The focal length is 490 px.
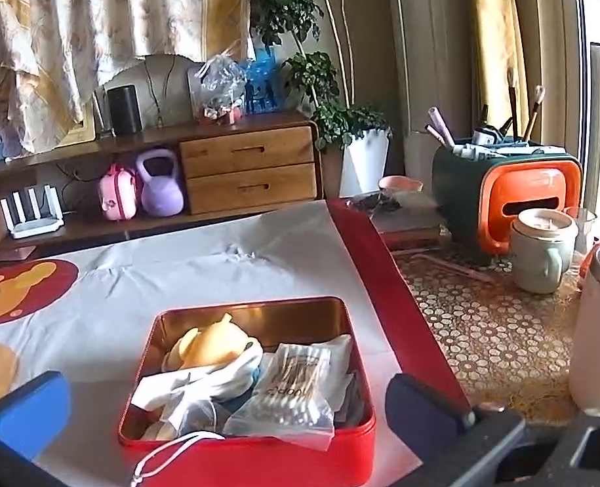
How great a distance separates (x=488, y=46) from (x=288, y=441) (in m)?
1.622

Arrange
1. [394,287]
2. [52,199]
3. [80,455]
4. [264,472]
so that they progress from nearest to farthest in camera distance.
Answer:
[264,472] < [80,455] < [394,287] < [52,199]

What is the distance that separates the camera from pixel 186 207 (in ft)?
6.225

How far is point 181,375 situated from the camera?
0.359m

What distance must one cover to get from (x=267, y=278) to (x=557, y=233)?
0.376m

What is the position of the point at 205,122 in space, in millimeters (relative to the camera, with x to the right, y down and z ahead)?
(-374, -495, 1919)

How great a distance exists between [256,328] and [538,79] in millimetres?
1576

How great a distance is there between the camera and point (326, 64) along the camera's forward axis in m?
1.899

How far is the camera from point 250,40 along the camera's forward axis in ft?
5.936

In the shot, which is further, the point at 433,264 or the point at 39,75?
the point at 39,75

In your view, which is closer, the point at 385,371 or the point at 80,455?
the point at 80,455

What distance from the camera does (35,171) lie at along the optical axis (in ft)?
6.127

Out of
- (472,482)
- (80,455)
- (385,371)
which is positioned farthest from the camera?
(385,371)

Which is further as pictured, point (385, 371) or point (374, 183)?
point (374, 183)

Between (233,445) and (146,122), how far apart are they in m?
1.993

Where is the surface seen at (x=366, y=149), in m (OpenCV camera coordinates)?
(0.266, -0.372, 1.905)

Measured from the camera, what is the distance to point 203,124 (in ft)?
6.367

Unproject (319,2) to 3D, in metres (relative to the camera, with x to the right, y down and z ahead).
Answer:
(0.104, -0.962, 1.790)

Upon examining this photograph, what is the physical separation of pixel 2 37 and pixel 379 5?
1.560 m

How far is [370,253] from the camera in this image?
0.602m

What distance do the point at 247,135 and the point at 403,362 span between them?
147.2 cm

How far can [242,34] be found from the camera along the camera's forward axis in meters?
1.817

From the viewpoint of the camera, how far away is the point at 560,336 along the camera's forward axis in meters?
0.476
